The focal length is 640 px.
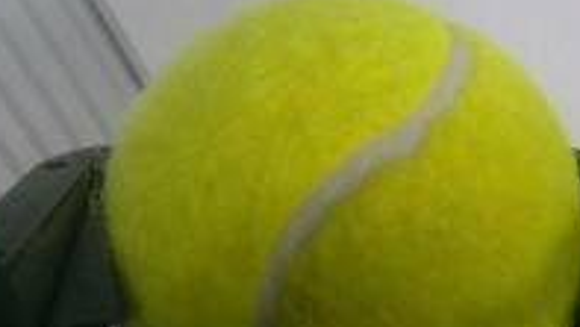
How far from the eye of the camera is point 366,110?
0.202ft

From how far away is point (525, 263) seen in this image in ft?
0.211

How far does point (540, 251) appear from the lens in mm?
66

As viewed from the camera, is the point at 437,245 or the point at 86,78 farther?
the point at 86,78

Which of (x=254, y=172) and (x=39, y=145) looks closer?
(x=254, y=172)

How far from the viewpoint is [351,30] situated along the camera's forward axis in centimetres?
6.9

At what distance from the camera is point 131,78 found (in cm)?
20.8

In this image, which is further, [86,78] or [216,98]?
[86,78]

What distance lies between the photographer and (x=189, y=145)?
0.067 m

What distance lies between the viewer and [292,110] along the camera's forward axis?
0.062 m

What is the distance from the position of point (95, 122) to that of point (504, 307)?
0.169m

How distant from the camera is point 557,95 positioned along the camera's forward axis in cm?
24.1

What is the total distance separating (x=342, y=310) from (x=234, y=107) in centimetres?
2.3

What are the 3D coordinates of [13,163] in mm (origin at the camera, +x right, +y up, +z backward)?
(-87, 0, -203)

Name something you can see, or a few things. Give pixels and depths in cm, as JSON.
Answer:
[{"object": "yellow tennis ball", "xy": [345, 231], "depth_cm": 5.9}]

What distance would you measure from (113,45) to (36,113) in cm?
3.2

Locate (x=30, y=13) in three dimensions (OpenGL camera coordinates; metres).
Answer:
(-0.078, 0.045, -0.200)
